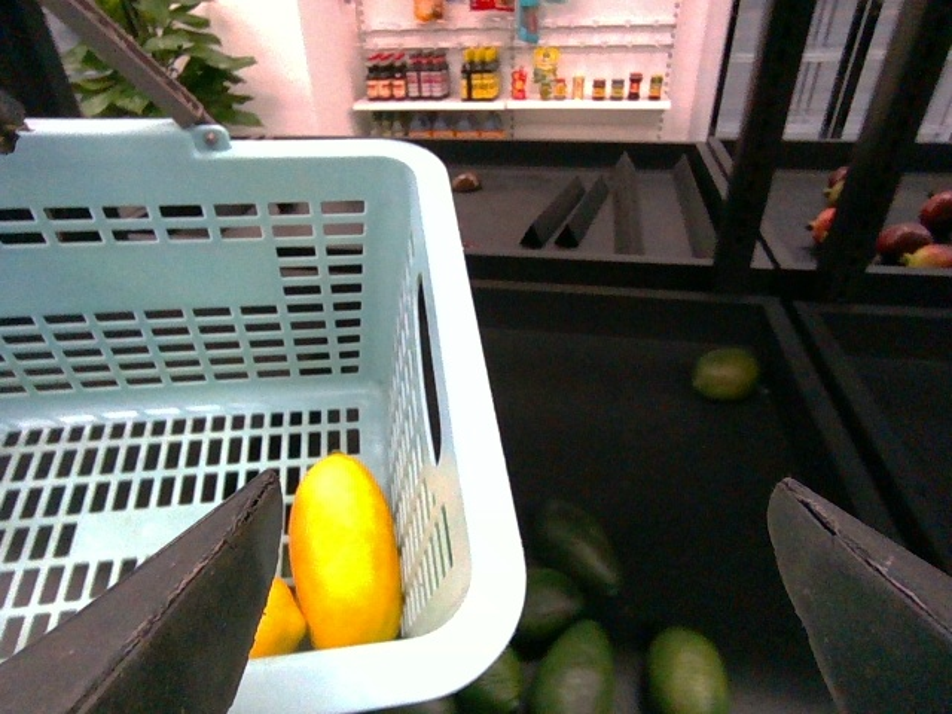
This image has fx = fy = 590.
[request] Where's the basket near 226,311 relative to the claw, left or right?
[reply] Left
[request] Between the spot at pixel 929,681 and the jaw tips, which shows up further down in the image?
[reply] The spot at pixel 929,681
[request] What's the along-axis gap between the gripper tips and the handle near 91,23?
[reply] Approximately 21.3 cm
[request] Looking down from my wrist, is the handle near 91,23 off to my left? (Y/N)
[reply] Y
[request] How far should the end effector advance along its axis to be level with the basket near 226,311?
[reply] Approximately 27.1 cm
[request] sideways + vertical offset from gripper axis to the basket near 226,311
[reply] 17.0 cm left / 9.2 cm down
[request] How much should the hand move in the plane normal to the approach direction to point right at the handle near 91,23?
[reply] 17.3 cm left / 7.0 cm up
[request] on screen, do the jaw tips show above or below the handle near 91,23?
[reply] Below
